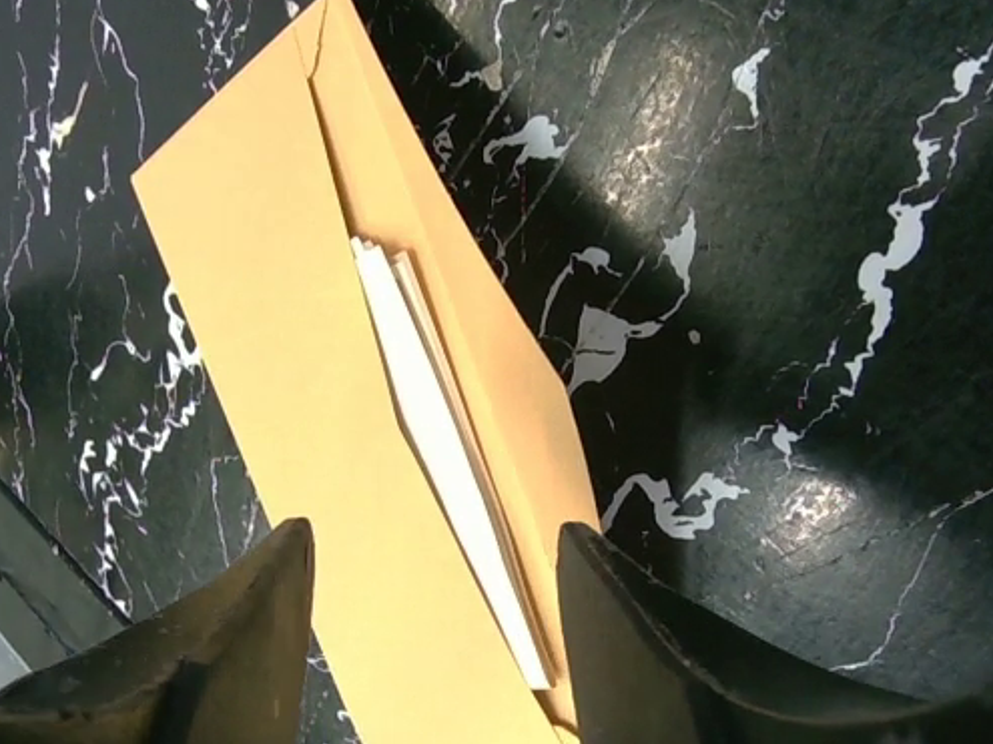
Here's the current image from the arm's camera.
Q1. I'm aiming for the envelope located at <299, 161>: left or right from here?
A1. left

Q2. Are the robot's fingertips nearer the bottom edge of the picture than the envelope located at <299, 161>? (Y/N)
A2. Y

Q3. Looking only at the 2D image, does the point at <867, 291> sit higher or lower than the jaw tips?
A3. higher

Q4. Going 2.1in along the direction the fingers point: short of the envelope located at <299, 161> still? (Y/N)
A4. Y

